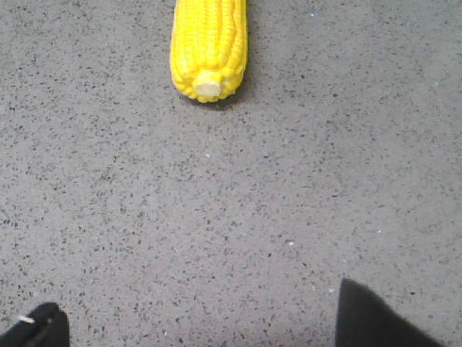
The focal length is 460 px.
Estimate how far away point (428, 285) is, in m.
0.26
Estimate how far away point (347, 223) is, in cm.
28.0
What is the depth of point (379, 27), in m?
0.36
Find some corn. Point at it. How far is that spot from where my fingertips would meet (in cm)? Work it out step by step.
Where the fingertips would meet: pixel (208, 333), depth ≈ 11.7 cm
Corn: pixel (209, 41), depth ≈ 29.1 cm
Forward = object depth − fingertip depth = 29.1 − 11.7 = 17.4 cm
Right of the fingertips ≈ 0.5 cm
Down from the fingertips ≈ -13.4 cm
Straight-line distance = √(forward² + right² + down²) = √(17.4² + 0.5² + (-13.4)²) = 22.0 cm
